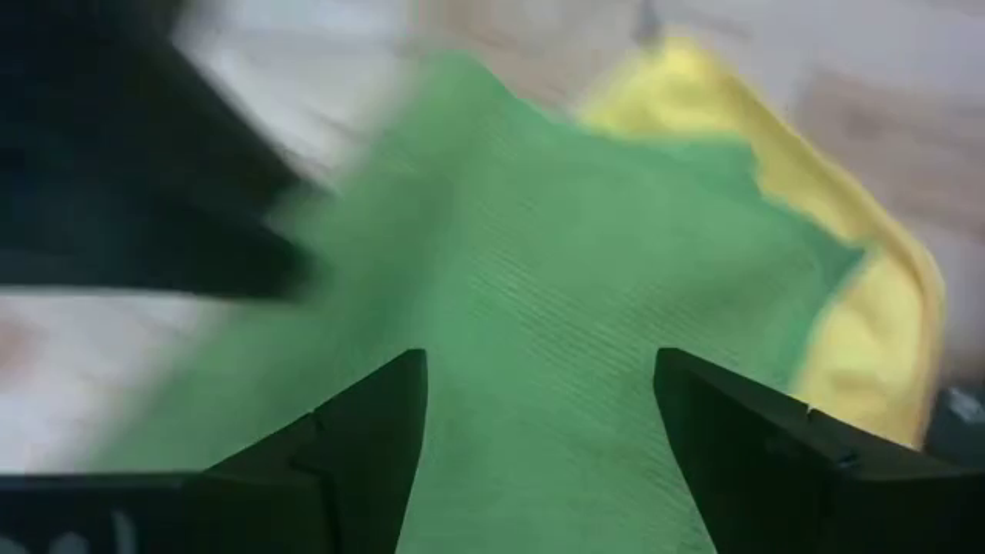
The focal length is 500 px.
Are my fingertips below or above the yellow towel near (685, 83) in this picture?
Below.
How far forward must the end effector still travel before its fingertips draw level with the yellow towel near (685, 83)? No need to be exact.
Approx. 8 centimeters.
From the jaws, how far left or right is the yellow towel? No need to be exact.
Right: 5 centimeters.
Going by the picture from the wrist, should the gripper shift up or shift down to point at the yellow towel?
Up.
